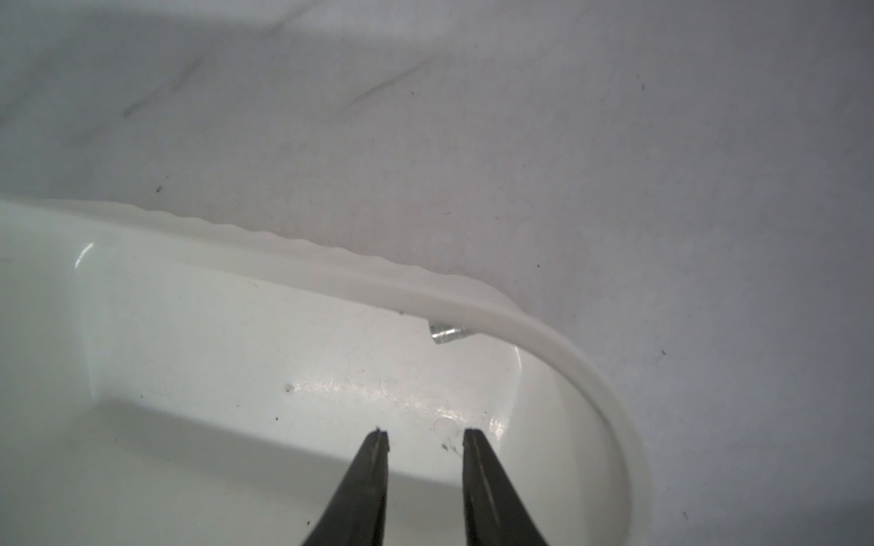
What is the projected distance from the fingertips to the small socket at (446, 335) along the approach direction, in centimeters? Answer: 4.4 cm
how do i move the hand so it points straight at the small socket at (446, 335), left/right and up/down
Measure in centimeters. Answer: right: 0.8 cm; up: 0.7 cm
